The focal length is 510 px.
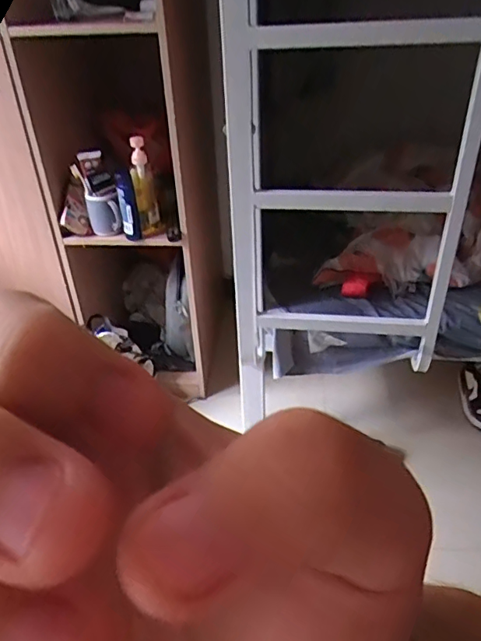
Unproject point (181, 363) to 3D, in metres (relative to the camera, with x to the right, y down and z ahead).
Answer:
(-0.185, 0.136, 1.617)

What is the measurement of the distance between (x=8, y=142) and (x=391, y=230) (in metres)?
1.00

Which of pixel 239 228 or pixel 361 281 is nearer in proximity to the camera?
pixel 239 228

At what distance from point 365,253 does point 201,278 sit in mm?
446

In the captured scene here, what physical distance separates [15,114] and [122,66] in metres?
0.45

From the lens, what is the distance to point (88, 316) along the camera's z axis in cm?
152.5

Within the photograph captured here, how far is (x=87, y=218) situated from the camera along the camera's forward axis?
1.36 m

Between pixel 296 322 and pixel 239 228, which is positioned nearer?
pixel 239 228

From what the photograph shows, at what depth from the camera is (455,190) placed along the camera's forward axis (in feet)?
2.85

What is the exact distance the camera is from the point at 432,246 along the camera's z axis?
4.046 feet

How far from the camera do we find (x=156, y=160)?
1.70 metres

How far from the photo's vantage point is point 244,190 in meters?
0.96

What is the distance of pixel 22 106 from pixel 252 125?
0.61 m

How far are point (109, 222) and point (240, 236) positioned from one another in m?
0.49

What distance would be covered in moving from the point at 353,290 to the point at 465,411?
0.62 meters

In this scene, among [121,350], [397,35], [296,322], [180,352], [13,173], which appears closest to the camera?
[397,35]

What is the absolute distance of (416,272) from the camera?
128.2cm

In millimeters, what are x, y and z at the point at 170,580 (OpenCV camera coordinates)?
(-9, 33, 64)

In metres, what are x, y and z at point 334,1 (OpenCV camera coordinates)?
(0.155, -0.527, 0.849)

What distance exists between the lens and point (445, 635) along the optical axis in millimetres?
272

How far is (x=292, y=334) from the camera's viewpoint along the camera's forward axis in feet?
3.81

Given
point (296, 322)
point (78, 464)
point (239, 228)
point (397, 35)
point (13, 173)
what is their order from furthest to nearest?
point (13, 173), point (296, 322), point (239, 228), point (397, 35), point (78, 464)

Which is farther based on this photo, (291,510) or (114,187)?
(114,187)
